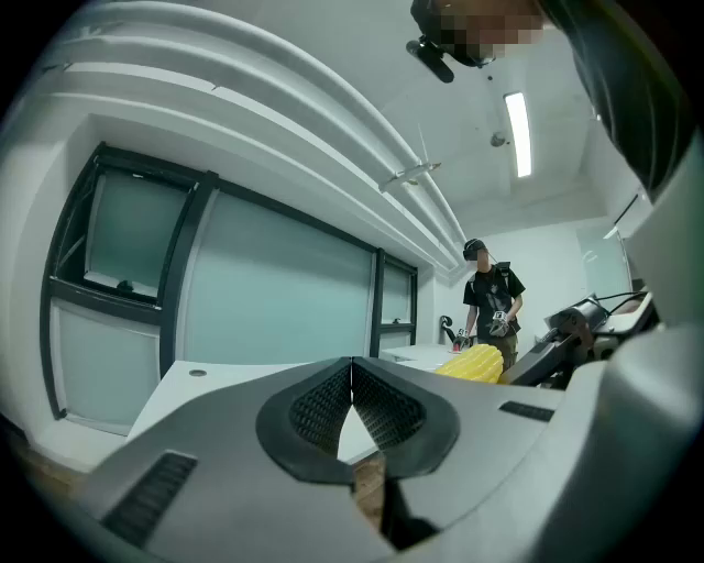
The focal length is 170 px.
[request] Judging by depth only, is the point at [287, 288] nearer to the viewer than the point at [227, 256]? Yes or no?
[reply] no
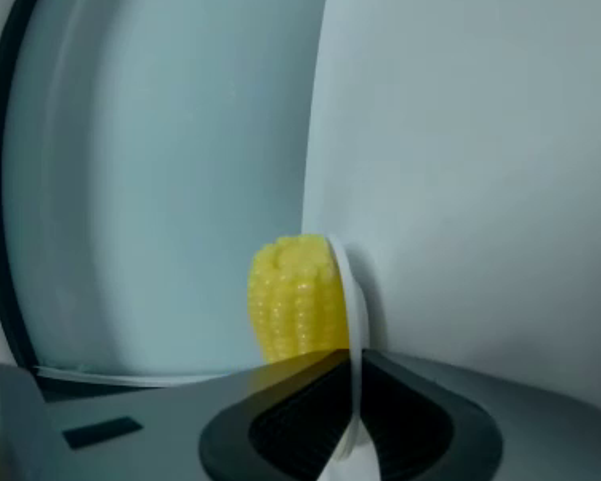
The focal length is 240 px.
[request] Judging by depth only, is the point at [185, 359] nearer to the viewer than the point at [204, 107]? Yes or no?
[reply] no
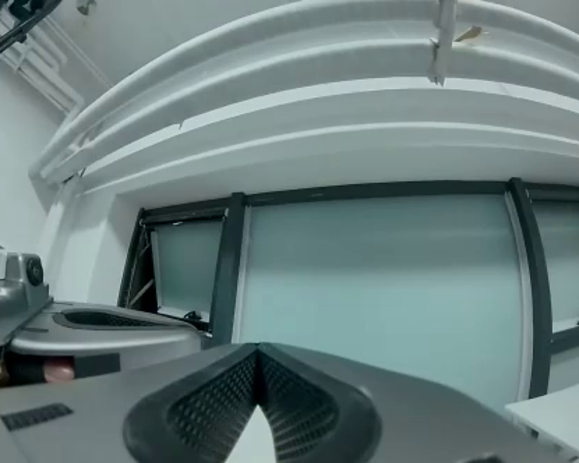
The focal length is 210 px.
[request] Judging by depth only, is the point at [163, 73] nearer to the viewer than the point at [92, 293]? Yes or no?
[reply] yes
